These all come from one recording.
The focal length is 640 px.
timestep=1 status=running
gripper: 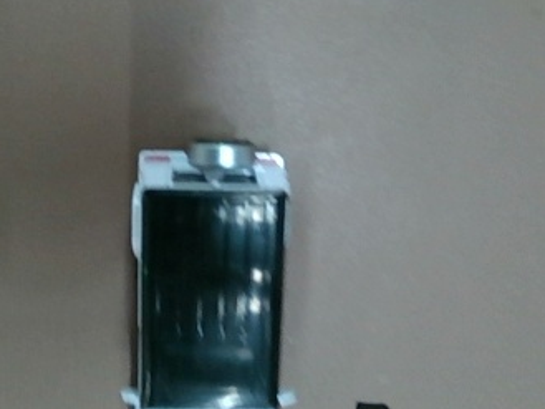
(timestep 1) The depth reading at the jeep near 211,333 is nineteen centimetres.
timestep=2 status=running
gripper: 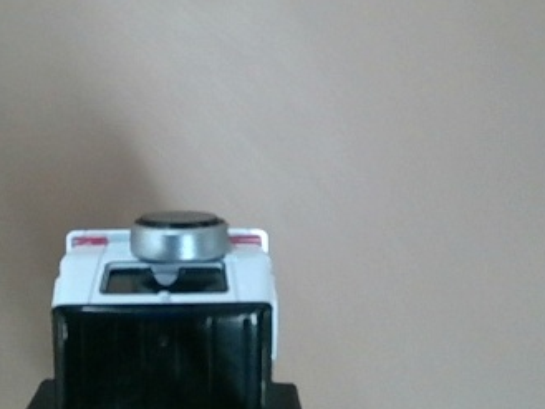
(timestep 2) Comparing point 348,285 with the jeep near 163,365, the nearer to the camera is the jeep near 163,365.
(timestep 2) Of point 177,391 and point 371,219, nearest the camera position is point 177,391.
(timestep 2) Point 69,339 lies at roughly twelve centimetres from the camera.
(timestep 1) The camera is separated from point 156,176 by nineteen centimetres.
